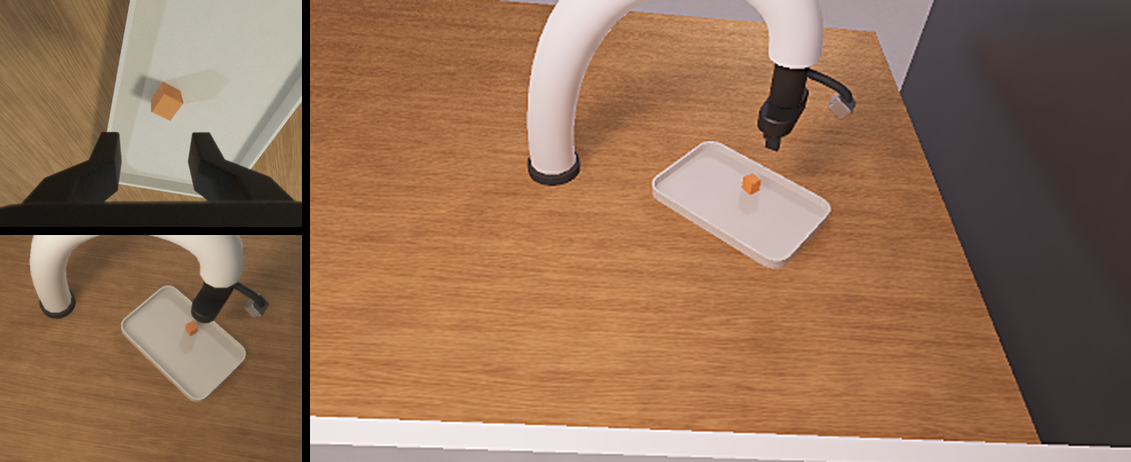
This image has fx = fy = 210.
Input: What's the camera depth reading for the tray near (214, 78)? Answer in inches. Roughly is fine.
Output: 8
Input: What's the distance from my viewpoint to the block near (166, 101)? Answer in inches. Roughly is fine.
Output: 8
Input: camera to the surface at (157, 99) longer than camera to the surface at (18, 155)?
Output: No
Input: What's the camera depth reading for the surface at (256, 129)? Answer in inches. Roughly is fine.
Output: 10
Input: Out of the surface at (164, 0) and the surface at (89, 130), which is closer in?
Output: surface at (164, 0)
Input: I need the depth offset of the surface at (47, 169) relative to the surface at (112, 27), please. Answer in inches. Roughly is fine.
Output: 4
